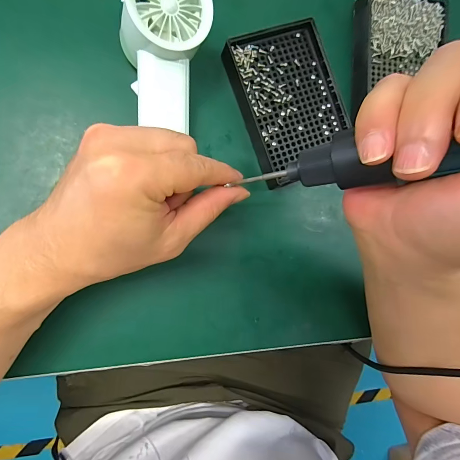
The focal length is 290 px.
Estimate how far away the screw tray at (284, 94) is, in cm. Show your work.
Opposite edges: (237, 36), (284, 169)
Real size ≈ 13.3 cm
Apparent size = √((284 - 237)² + (169 - 36)²) = 141 px
Distance = focal length · real size / apparent size = 290 · 13.3 / 141 = 27.4 cm
